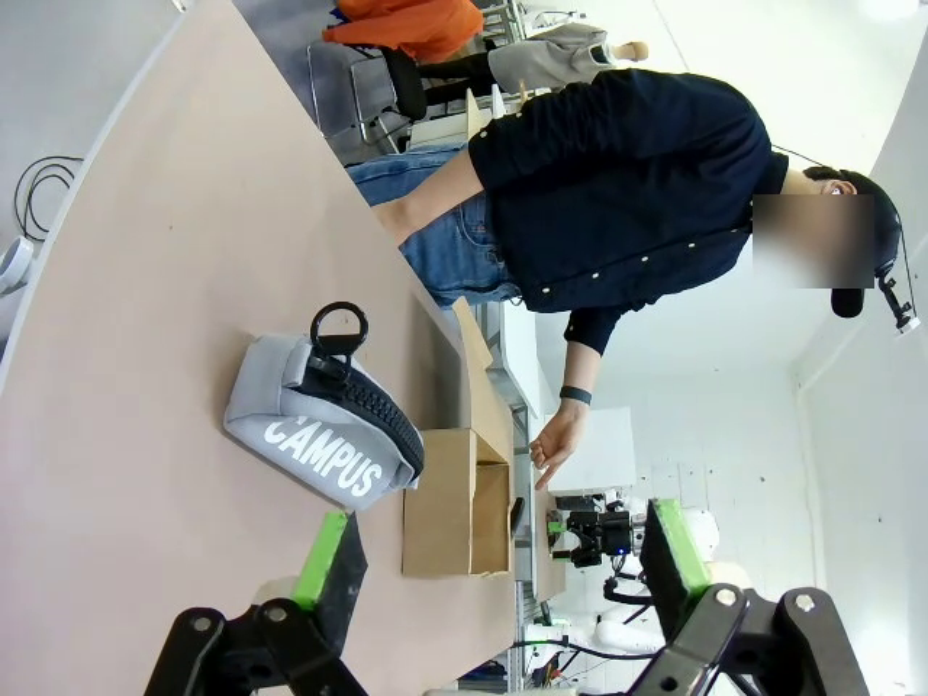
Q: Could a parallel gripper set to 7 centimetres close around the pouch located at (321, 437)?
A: No
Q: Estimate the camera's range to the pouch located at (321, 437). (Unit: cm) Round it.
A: About 40 centimetres
